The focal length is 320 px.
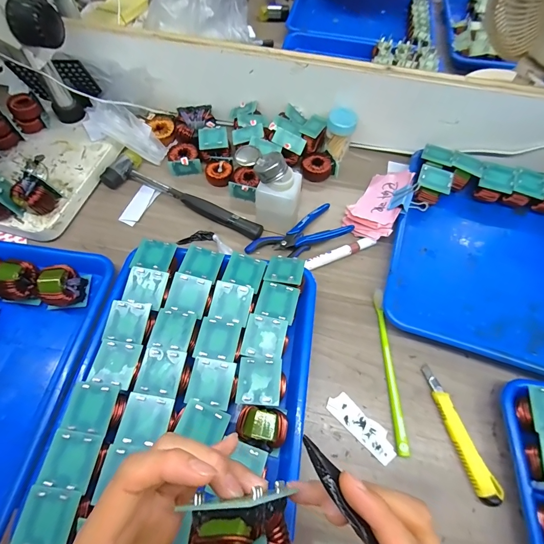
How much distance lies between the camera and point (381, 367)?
1.277ft

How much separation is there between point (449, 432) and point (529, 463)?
7.1 centimetres

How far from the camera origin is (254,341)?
354 millimetres

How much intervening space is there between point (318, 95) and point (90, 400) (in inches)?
20.84

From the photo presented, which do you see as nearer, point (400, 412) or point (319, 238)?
point (400, 412)

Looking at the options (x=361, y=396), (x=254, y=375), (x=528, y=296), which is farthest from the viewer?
(x=528, y=296)

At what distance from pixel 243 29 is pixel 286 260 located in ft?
1.730

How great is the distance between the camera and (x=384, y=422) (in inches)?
14.08

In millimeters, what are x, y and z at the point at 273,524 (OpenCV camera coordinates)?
(1, 124, 158)

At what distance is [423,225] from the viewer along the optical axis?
492 mm

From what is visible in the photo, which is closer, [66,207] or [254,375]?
[254,375]

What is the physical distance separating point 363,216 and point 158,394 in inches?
13.88

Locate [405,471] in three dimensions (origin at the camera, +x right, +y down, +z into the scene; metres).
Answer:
(0.140, 0.209, 0.336)

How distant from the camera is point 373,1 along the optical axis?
85.0 centimetres

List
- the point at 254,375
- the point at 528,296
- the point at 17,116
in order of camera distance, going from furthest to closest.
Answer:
the point at 17,116, the point at 528,296, the point at 254,375

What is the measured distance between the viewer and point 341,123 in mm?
505

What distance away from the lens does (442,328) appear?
16.10 inches

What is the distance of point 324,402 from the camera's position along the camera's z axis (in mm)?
367

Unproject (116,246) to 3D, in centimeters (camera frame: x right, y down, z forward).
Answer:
(-22.5, -3.7, 46.6)

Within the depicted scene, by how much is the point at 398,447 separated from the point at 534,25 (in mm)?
637

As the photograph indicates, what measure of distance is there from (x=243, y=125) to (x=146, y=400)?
41.9cm

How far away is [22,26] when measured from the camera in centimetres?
39.5

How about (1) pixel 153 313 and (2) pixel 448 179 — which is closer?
(1) pixel 153 313
